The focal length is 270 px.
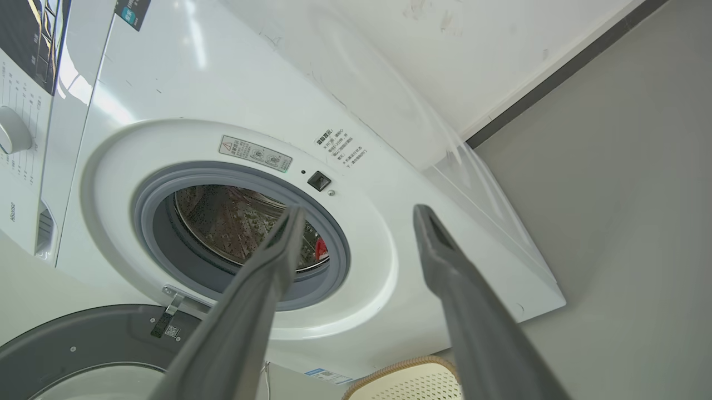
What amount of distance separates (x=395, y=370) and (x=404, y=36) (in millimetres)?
817

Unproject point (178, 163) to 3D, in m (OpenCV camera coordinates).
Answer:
(-0.219, -0.042, 0.336)

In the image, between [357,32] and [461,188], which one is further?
[357,32]

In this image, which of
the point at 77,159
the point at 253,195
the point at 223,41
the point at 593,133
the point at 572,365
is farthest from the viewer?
the point at 253,195

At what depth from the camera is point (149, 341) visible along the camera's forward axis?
466 mm

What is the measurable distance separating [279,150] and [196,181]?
12.5cm

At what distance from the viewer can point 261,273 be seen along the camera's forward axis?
78 millimetres

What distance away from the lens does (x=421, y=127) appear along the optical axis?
475 millimetres

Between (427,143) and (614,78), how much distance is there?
2.014 feet

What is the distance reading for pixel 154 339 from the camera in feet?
1.548

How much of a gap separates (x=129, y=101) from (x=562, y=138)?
2.815ft

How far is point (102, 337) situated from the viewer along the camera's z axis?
43.1 cm

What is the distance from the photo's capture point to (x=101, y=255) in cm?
44.5

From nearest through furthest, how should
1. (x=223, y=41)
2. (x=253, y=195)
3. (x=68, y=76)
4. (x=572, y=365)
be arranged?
(x=223, y=41)
(x=68, y=76)
(x=572, y=365)
(x=253, y=195)

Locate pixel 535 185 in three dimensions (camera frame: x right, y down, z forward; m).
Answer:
(0.448, -0.028, 0.663)

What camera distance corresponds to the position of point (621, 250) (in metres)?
0.450

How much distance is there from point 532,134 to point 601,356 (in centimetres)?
57.4

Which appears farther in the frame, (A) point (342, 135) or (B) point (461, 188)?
(B) point (461, 188)

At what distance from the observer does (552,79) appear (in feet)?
2.510

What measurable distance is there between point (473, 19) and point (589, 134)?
41.1 cm

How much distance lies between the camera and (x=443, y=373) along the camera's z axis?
46.4 centimetres

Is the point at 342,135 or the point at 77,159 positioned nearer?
the point at 342,135

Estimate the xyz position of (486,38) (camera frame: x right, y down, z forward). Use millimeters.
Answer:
(361, -436, 731)
